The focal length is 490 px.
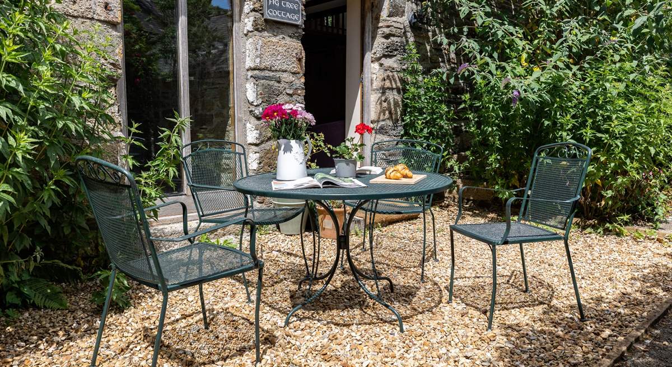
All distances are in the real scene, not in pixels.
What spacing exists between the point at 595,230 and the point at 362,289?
8.38 feet

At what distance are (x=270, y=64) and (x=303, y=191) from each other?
2.09m

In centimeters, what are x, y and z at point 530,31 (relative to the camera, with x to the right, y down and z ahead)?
(215, -168, 542)

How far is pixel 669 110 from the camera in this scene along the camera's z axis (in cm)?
404

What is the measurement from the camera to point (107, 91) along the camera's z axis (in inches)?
110

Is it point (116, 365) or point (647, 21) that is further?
point (647, 21)

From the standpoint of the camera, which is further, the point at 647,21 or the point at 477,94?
the point at 477,94

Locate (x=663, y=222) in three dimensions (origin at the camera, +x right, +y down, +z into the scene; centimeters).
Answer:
(297, 36, 445)

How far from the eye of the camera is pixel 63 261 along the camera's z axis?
275 centimetres

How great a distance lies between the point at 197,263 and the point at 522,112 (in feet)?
11.5

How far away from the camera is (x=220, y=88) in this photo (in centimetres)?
393

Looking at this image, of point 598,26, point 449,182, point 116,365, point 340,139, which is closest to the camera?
point 116,365

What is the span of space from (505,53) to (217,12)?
9.34 ft

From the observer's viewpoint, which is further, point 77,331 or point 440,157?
point 440,157

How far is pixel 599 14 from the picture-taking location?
16.0 feet

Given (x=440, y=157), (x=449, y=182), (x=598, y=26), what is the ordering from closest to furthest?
1. (x=449, y=182)
2. (x=440, y=157)
3. (x=598, y=26)

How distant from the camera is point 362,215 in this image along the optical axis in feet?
14.4

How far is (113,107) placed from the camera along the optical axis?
3.09 metres

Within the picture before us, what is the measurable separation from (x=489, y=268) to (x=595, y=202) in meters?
1.61

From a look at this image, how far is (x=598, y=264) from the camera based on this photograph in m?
3.49

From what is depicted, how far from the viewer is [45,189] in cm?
233

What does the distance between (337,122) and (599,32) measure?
2917 mm

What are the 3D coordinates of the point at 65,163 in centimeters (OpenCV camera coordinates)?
(-143, -11, 259)
